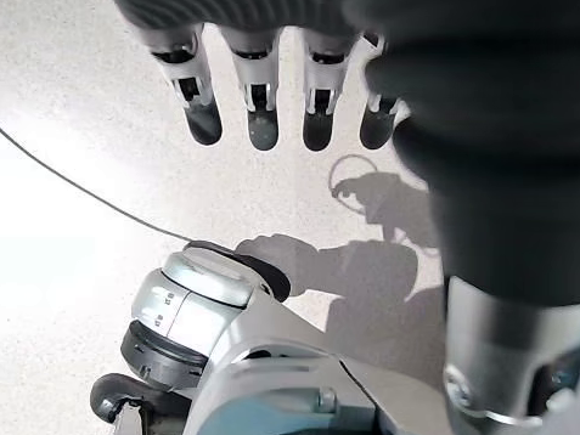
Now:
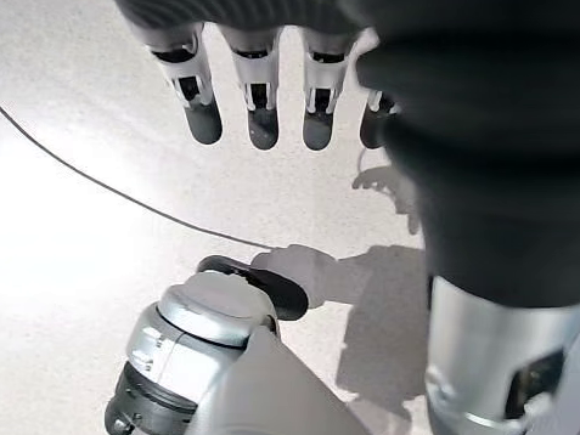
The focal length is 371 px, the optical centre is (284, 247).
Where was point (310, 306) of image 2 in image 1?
[292, 293]
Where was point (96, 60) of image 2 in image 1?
[82, 45]
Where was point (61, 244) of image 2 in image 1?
[43, 229]
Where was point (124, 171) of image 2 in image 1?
[109, 157]
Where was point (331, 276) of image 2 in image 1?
[312, 265]
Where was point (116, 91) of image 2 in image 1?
[101, 77]
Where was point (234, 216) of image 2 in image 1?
[218, 204]
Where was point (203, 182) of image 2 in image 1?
[188, 170]
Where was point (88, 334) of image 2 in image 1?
[70, 320]
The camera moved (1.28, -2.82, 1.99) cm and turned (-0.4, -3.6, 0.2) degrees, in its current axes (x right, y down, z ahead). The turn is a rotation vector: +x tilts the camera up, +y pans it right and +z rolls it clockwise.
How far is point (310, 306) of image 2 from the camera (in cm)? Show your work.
Same point in image 1: (292, 293)
Lens distortion: small
Corrected for the turn = (292, 293) rotated by (0.4, 3.6, -0.2) degrees = (316, 290)
Disparity in y = 290 - 306 = -16 px
Pixels from centre = 290 - 247 = 43 px
Depth = (focal length × move down - pixels from centre × move ahead) / disparity = (371 × (-2.82) - 43 × 1.99) / (-16) = (-1046.22 - 85.57) / (-16) = -1131.79 / (-16) = 70.7 cm
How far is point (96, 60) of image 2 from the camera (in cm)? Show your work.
Same point in image 1: (82, 45)
Lens distortion: small
Corrected for the turn = (82, 45) rotated by (0.4, 3.6, -0.2) degrees = (110, 49)
Disparity in x = 110 - 96 = 14 px
Pixels from centre = 110 - 284 = -174 px
Depth = (focal length × move right - pixels from centre × move ahead) / disparity = (371 × 1.28 - (-174) × 1.99) / 14 = (474.88 - (-346.26)) / 14 = 821.14 / 14 = 58.7 cm
